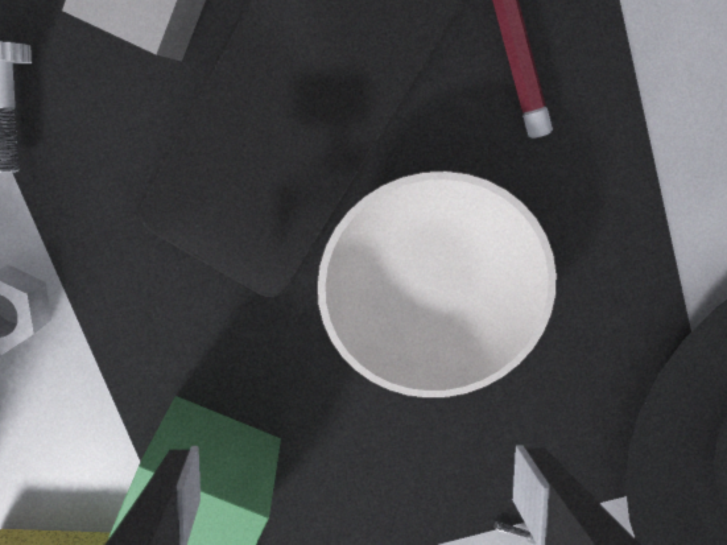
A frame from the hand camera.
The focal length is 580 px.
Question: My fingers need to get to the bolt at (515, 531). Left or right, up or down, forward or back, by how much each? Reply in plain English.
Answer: About 0.088 m right, 0.112 m down and 0.129 m forward.

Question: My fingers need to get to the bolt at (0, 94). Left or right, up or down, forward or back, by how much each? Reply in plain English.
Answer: About 0.136 m left, 0.094 m up and 0.113 m forward.

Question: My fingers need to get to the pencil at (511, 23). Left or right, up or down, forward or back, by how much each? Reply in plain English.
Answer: About 0.068 m right, 0.121 m up and 0.113 m forward.

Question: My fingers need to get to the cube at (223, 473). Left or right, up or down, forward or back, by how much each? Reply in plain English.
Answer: About 0.047 m left, 0.060 m down and 0.095 m forward.

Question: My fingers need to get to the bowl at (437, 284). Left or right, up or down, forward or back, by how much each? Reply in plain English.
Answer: About 0.045 m right, 0.012 m up and 0.124 m forward.

